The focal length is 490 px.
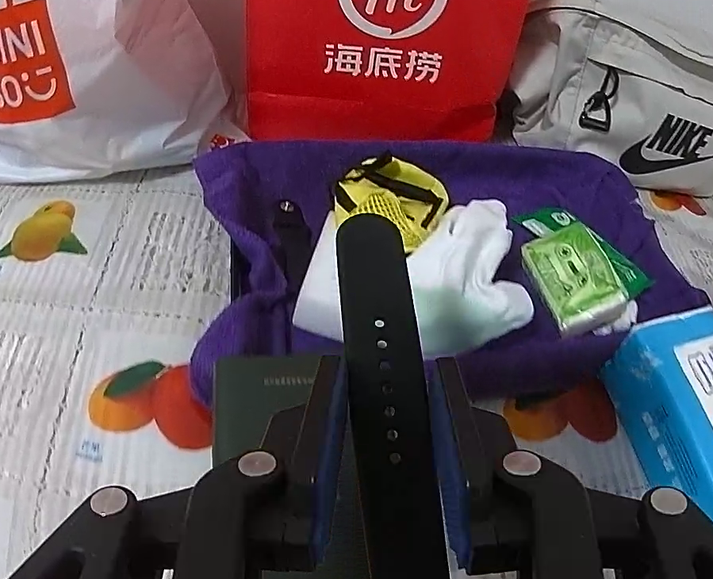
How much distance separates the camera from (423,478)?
0.110 m

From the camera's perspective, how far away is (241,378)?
20.9 centimetres

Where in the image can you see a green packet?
[572,283]

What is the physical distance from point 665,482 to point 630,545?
0.764ft

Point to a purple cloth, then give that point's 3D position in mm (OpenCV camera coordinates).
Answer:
(553,189), at (181, -91, 417)

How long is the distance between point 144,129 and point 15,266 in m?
0.145

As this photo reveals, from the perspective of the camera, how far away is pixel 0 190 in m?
0.344

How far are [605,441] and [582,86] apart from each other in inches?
12.74

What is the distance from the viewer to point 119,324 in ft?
0.934

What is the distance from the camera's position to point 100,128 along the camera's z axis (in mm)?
309

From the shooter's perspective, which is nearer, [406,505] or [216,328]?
[406,505]

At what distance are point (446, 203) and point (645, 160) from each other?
24.1 cm

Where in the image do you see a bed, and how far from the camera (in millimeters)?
(22,331), 268 millimeters

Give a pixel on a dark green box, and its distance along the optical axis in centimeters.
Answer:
(256, 395), 20.4 centimeters

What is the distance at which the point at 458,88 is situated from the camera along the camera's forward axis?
1.253 ft

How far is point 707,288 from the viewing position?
1.224 ft

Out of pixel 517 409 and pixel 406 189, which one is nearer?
pixel 517 409

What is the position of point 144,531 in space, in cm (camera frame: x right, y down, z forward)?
(-3.6, 4.1, 6.9)

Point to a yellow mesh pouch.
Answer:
[385, 191]

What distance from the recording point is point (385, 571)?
9.9 centimetres

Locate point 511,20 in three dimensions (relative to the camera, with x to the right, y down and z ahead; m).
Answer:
(0.124, -0.216, 0.336)

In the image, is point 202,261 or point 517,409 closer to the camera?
point 517,409

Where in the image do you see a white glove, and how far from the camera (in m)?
[481,268], 0.265 m
